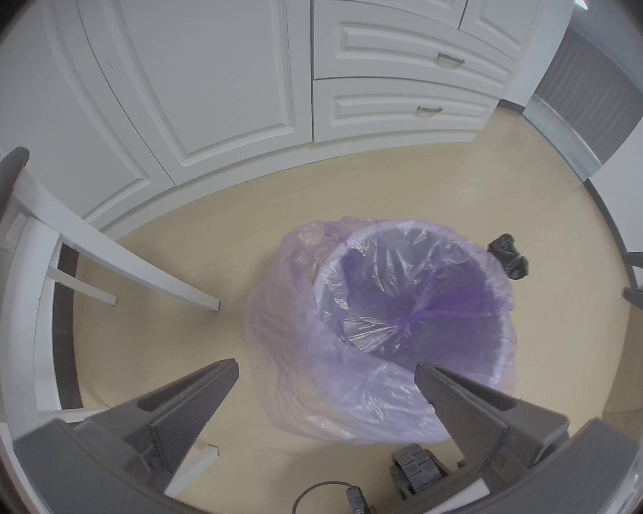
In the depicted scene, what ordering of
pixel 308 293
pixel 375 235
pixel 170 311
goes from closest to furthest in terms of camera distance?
pixel 308 293 → pixel 375 235 → pixel 170 311

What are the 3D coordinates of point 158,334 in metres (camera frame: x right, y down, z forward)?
(-0.402, 0.185, 0.376)

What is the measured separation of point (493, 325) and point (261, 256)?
1.510 ft

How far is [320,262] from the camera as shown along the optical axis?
0.20 meters

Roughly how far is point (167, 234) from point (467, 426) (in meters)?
0.69

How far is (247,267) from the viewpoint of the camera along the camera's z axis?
0.45 meters

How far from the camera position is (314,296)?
178 mm

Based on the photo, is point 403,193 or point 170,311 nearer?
point 170,311

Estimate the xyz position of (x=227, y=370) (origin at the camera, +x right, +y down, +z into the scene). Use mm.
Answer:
(-46, 54, 81)

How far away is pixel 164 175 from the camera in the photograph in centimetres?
41.0

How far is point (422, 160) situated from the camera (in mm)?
628

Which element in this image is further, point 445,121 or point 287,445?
point 445,121

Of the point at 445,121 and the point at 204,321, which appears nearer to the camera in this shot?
the point at 204,321

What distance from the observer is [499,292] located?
174mm

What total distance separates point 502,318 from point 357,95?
565 millimetres

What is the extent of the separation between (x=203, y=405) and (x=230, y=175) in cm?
59.2

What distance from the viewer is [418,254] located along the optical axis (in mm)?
218

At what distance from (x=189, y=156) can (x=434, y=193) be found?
70.6 centimetres

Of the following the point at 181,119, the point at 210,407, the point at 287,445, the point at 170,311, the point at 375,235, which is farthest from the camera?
the point at 170,311

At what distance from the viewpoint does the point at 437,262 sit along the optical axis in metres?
0.22

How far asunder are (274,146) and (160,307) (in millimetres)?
516

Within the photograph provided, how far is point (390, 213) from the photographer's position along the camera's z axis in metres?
0.52

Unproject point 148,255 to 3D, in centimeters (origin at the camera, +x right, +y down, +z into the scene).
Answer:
(-51.1, -1.1, 46.7)
